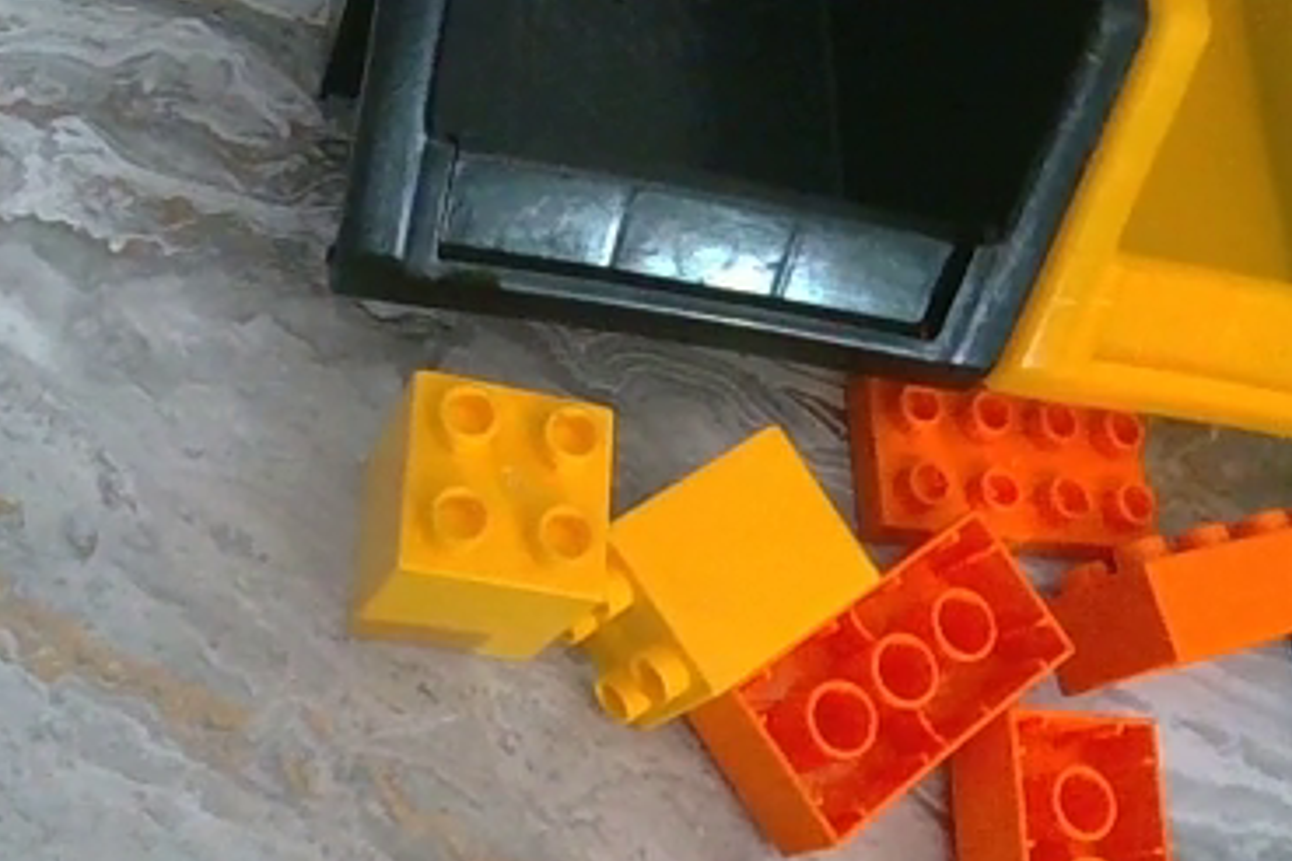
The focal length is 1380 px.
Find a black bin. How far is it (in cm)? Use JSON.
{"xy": [737, 54], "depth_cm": 28.7}
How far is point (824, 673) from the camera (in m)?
0.242
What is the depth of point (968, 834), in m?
0.246
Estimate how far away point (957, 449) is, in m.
0.267
